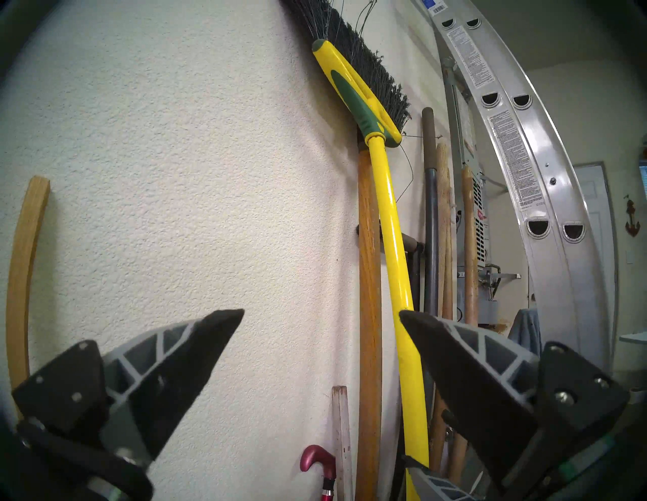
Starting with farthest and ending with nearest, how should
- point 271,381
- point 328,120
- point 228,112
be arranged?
point 328,120 > point 271,381 > point 228,112

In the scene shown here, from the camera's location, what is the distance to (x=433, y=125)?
2.184 ft

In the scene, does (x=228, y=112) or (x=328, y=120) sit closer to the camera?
(x=228, y=112)

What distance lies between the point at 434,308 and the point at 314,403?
304mm

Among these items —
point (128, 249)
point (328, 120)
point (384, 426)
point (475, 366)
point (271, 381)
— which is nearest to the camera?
point (475, 366)

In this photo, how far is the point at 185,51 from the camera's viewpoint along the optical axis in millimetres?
240

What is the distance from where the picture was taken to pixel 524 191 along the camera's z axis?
16.47 inches

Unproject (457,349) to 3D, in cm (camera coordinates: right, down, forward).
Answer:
(4.4, 3.3, 7.5)

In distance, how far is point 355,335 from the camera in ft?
1.426

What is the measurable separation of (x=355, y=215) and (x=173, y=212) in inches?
12.01

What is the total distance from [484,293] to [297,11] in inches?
78.36

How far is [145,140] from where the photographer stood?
0.217 meters

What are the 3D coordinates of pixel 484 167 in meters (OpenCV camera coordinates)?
(1.686, -0.847, 2.353)

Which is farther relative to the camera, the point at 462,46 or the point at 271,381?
the point at 462,46

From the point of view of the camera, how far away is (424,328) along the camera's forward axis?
9.2cm

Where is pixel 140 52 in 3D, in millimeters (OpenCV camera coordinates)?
(-194, -211, 203)

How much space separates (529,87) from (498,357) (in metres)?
0.655

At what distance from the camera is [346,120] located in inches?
17.68

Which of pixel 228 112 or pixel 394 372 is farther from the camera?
pixel 394 372

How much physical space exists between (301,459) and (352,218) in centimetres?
40.2

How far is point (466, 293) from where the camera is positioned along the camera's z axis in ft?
1.854

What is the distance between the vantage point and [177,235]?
24.1 centimetres

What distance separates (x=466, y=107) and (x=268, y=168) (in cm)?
155.6
